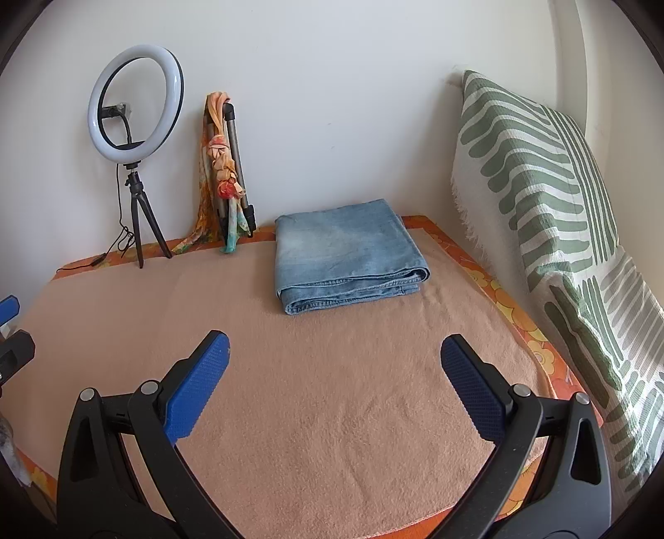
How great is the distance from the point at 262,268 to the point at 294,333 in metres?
0.169

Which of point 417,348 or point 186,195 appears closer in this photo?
point 417,348

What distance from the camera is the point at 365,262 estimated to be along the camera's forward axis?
1.332 feet

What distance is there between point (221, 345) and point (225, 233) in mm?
441

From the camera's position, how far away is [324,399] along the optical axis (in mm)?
252

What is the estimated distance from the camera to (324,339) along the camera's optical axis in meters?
0.327

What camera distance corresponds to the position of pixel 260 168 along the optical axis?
1.740 feet

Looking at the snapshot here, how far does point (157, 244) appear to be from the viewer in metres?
0.551

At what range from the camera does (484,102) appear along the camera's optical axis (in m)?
0.420

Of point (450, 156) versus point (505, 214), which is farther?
point (450, 156)

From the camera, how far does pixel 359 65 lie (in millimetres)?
437

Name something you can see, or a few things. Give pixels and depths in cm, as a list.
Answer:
- green-striped pillow [540,187]: 37.1 cm
- orange floral sheet [498,299]: 38.5 cm
- blue denim pants [349,257]: 42.3 cm
- peach blanket [332,398]: 25.4 cm

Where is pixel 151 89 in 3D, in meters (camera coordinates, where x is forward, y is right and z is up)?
(0.354, -0.400, 0.380)

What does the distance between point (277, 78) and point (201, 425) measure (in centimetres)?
60.5

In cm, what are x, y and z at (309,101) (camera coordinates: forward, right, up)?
(46.9, -5.3, 34.6)

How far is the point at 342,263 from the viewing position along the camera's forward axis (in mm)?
413

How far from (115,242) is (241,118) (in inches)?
19.33

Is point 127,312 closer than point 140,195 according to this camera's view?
Yes
